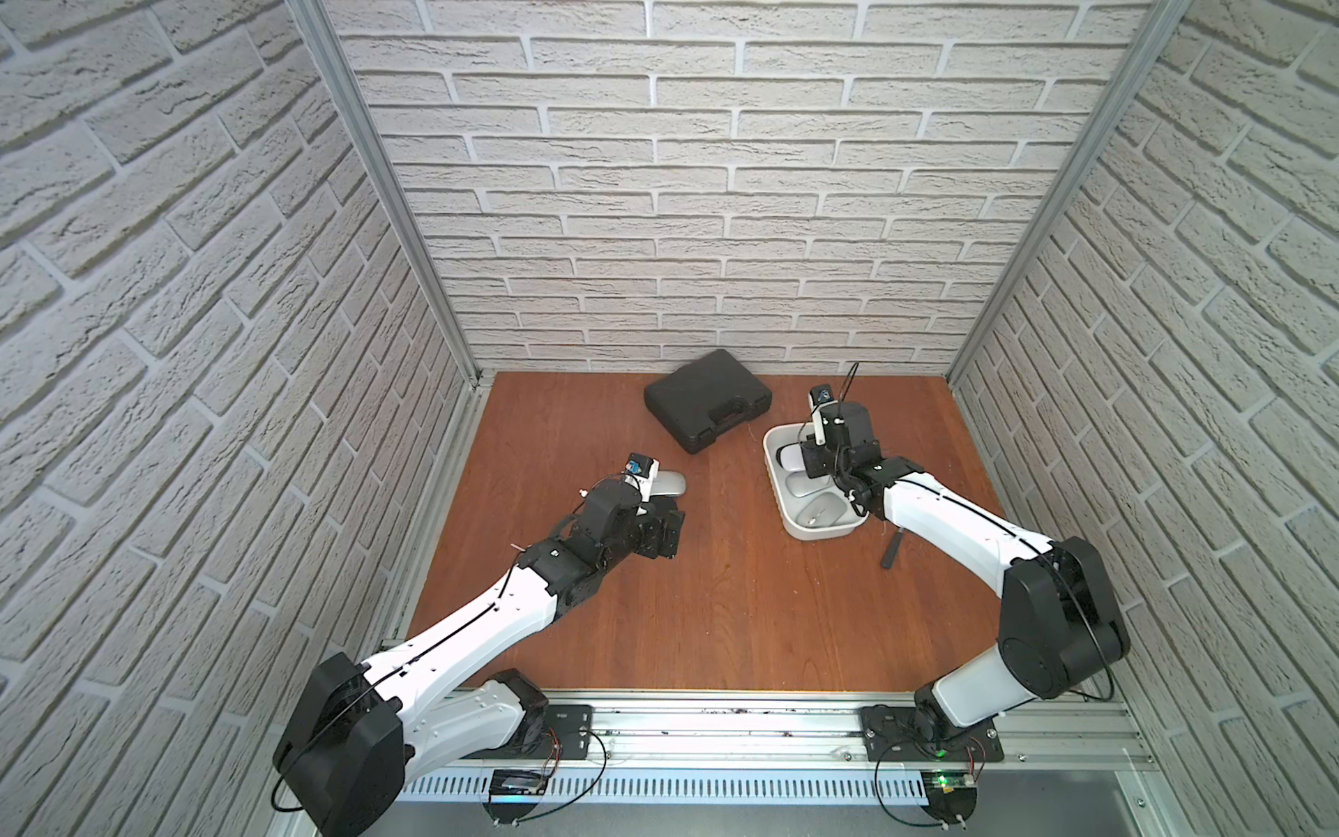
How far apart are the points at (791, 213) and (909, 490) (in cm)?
59.7
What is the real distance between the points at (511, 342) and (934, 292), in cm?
96.4
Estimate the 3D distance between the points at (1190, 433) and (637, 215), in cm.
91.3
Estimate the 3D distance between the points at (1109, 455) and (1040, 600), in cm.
51.8
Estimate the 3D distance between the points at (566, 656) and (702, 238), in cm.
79.8
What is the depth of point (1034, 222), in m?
0.947
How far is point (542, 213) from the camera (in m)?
0.956
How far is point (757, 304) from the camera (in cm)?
111.7
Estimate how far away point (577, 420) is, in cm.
115.0
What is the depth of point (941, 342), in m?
1.200
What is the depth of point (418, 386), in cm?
103.5
